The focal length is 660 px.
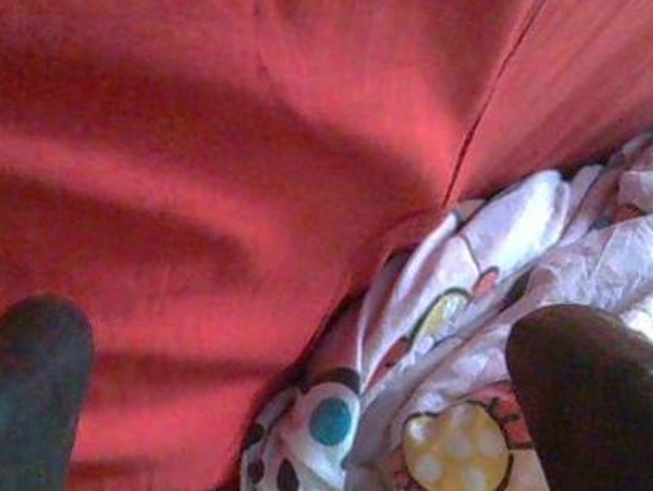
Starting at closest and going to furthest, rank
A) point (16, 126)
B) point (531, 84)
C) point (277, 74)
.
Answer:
point (16, 126) < point (277, 74) < point (531, 84)

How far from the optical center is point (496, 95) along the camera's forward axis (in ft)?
0.73

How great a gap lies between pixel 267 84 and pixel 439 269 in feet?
0.65

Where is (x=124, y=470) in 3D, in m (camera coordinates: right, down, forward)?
(-0.070, 0.078, 0.214)

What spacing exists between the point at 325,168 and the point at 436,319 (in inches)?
5.96

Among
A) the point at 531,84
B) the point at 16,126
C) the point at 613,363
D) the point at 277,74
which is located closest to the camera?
the point at 613,363

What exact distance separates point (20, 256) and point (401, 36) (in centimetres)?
9.5

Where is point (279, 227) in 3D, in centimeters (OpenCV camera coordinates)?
(-1.4, -0.5, 18.0)

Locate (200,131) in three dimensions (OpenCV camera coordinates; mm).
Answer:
(-26, -23, 129)

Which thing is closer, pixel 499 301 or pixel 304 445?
pixel 304 445

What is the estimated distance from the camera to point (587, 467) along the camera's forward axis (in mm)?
82

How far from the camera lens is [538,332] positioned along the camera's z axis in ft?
0.33

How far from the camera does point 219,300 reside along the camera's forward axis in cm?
18.7

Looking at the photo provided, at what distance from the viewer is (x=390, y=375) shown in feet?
0.95

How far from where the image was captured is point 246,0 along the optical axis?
0.371 feet

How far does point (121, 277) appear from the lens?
148 mm

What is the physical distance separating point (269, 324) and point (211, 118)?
0.11 meters

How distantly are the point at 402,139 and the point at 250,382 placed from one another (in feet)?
0.39

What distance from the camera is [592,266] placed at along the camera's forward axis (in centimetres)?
34.3

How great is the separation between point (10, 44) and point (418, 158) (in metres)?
0.13

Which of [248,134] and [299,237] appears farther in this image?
[299,237]

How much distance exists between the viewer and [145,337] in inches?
6.86

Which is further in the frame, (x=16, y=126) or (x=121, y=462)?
(x=121, y=462)
